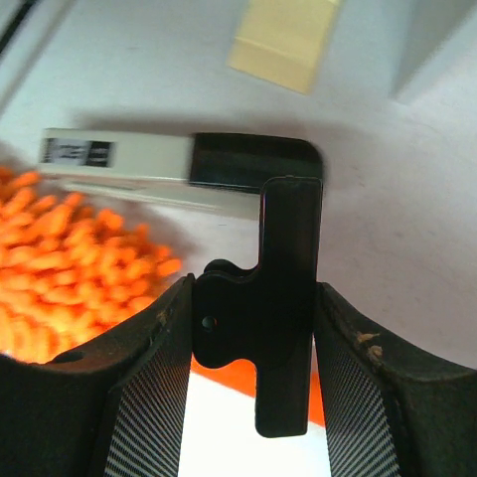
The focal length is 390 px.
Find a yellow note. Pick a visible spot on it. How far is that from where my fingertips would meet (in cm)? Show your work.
Where the fingertips would meet: at (257, 288), depth: about 14.9 cm
Yellow note: at (280, 39), depth: about 23.4 cm
Ahead = object depth - fingertip depth = 23.4 - 14.9 = 8.5 cm
Right of the fingertips: about 1.3 cm
Down from the fingertips: about -13.9 cm
Distance = sqrt(ahead^2 + right^2 + down^2) = sqrt(8.5^2 + 1.3^2 + (-13.9)^2) = 16.3 cm
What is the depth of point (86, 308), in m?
0.19
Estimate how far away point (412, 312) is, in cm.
23.3
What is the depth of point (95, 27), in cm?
23.5
